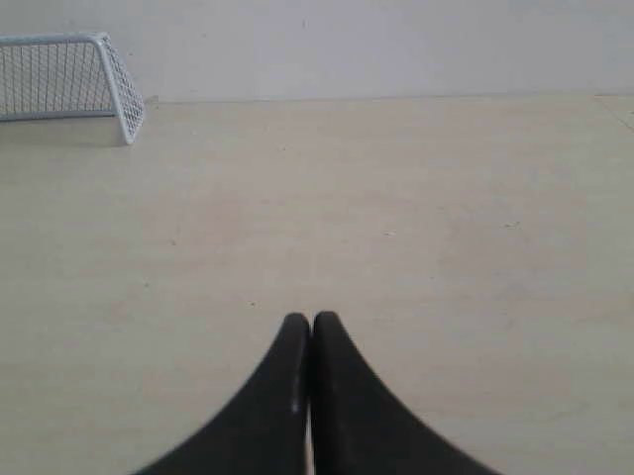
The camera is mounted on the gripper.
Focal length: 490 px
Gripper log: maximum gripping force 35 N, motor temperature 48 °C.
Q1. What's the distance from my viewpoint to the goal near column 73, row 81? (Unit: cm)
A1. It's roughly 62.0 cm from the lens.

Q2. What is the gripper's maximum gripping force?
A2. The gripper's maximum gripping force is 35 N.

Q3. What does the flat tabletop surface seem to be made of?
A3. Light wood

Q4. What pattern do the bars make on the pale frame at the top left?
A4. The thin bars make a grid-like mesh.

Q5. Depth check: which is nearer the camera, the spot at pixel column 497, row 295 or the spot at pixel column 59, row 45?
A5. Going with the spot at pixel column 497, row 295.

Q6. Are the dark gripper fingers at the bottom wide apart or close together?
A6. Close together

